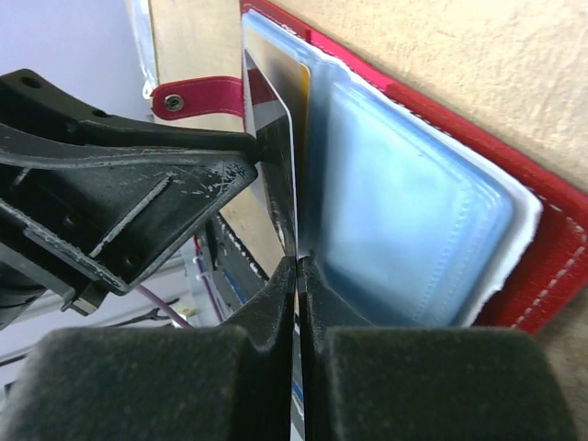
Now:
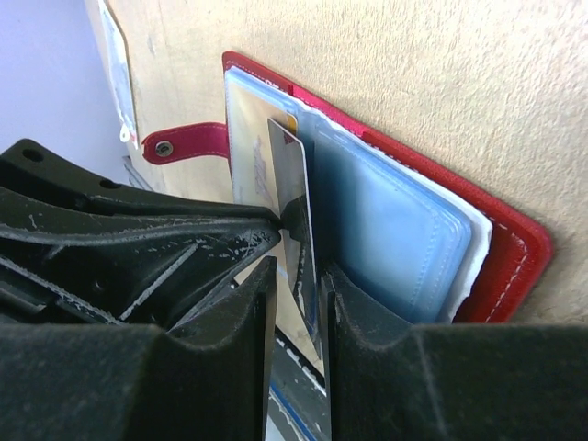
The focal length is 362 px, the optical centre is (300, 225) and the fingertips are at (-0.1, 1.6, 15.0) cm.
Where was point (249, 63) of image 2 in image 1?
[267, 6]
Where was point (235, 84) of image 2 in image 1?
[251, 31]
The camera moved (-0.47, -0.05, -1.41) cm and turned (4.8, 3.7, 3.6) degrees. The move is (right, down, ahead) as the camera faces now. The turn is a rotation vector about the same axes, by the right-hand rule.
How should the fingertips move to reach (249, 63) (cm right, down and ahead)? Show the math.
Same point in image 1: (267, 6)
Lens distortion: small
Without the rotation = (267, 6) rotated by (-4.8, -3.7, -3.6) degrees = (233, 47)
Disparity in x = 233 − 249 = -16 px
Pixels from centre = 233 − 300 = -67 px
Depth = (focal length × move right − pixels from centre × move ahead) ÷ disparity = (362 × (-0.47) − (-67) × (-1.41)) ÷ (-16) = (-170.14 − 94.47) ÷ (-16) = -264.61 ÷ (-16) = 16.5 cm
Right of the camera = (x − centre x) × depth ÷ focal length = (249 − 300) × 16.5 ÷ 362 = -2.3 cm
Down from the camera = (y − centre y) × depth ÷ focal length = (63 − 225) × 16.5 ÷ 362 = -7.4 cm
Offset = (right, down, depth) − fingertips = (-2.3, -7.4, 16.5) − (-0.1, 1.6, 15.0) = (-2.2, -9.0, 1.5) cm
Between the fingers? no
